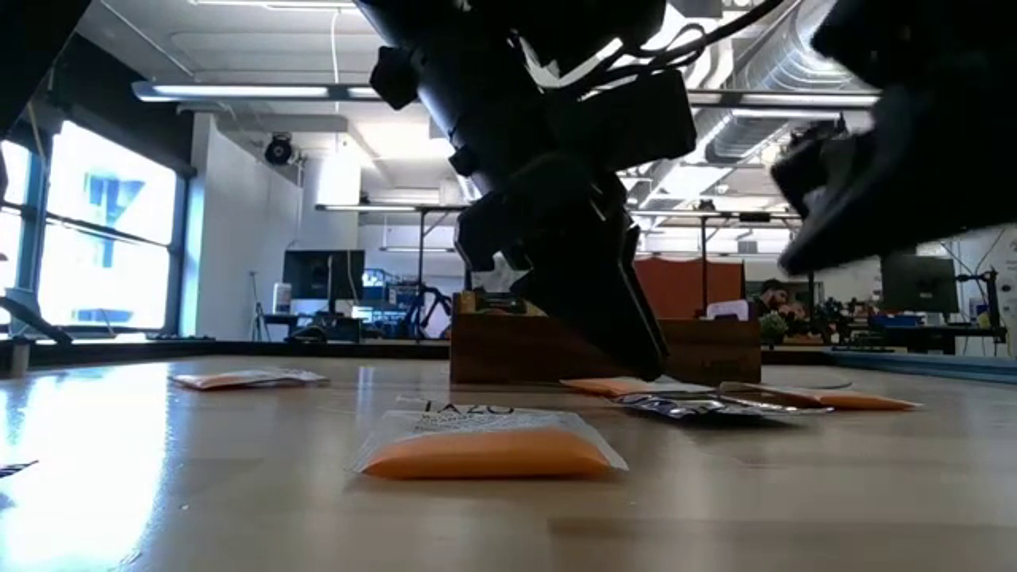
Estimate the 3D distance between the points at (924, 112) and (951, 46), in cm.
3.9
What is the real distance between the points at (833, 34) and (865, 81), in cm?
3.0
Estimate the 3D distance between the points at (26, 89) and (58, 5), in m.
0.066
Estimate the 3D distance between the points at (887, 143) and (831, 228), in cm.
4.1
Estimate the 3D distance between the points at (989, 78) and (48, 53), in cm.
55.7
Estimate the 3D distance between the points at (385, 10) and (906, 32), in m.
0.246
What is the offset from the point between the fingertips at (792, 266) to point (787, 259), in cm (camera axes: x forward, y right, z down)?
-0.2, -0.3, -0.3
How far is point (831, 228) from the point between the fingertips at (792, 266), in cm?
2.1
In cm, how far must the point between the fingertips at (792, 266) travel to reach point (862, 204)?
3.5
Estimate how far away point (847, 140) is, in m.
0.237
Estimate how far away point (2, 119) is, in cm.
37.6
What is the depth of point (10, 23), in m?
0.349
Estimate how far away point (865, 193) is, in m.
0.208
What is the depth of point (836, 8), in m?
0.233
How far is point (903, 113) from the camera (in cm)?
20.5
